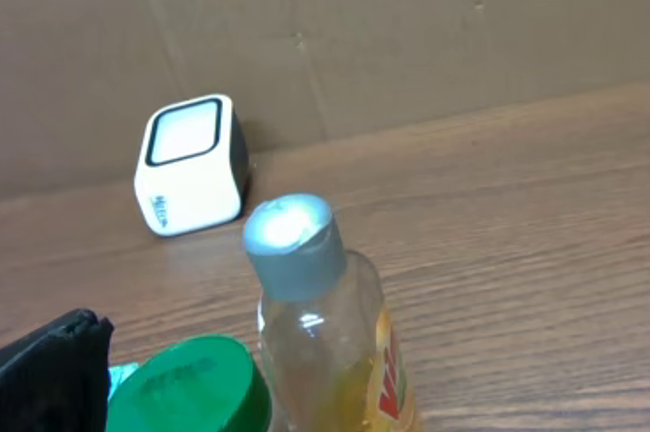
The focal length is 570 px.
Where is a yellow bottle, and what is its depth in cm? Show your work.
Pixel: (331, 341)
Opposite edges: (262, 353), (387, 314)
Apparent size = √((387 − 262)² + (353 − 314)²) = 131 px
True size ≈ 4.5 cm
Depth = focal length × true size / apparent size = 570 × 4.5 / 131 = 19.6 cm
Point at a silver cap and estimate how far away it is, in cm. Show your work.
Pixel: (292, 235)
Opposite edges: (277, 197), (311, 298)
Apparent size = √((311 − 277)² + (298 − 197)²) = 107 px
True size ≈ 3.5 cm
Depth = focal length × true size / apparent size = 570 × 3.5 / 107 = 18.6 cm
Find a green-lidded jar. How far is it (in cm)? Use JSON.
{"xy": [189, 406], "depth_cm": 23.3}
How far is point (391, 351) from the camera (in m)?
0.211
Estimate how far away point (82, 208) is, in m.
0.637
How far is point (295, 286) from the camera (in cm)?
18.6
